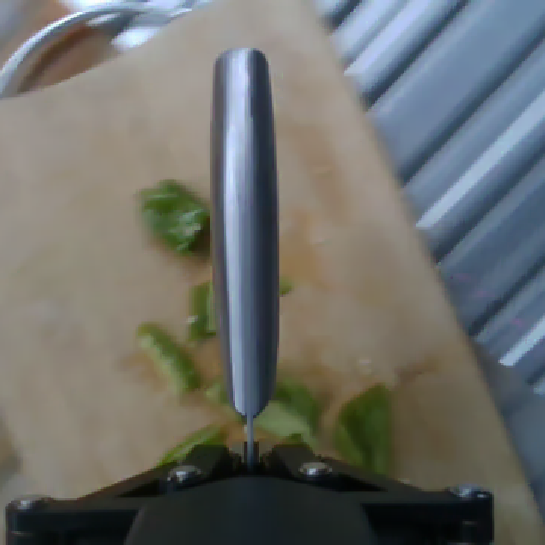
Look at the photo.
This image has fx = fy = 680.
Quick question, how long is the handle near <244, 135>? Roughly is fine.
Best guess, 8 centimeters.
What is the depth value of the board? Roughly is fine.
I'd say 35 centimeters.
Tell me the distance between the camera and the handle near <244, 135>. Roughly is fine.
Somewhere near 15 centimeters.
Does a 3 centimeters opening suffice to grasp the handle near <244, 135> across its width?
yes
